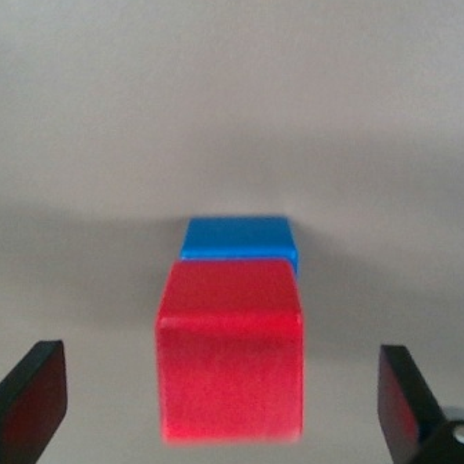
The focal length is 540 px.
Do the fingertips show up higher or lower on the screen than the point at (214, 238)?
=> lower
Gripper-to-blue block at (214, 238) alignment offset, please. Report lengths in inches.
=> left by 0.4, up by 0.7
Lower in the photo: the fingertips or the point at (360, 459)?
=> the point at (360, 459)
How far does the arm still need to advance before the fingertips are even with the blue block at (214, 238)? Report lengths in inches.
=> 3.0
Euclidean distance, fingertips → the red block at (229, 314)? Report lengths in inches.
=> 0.8
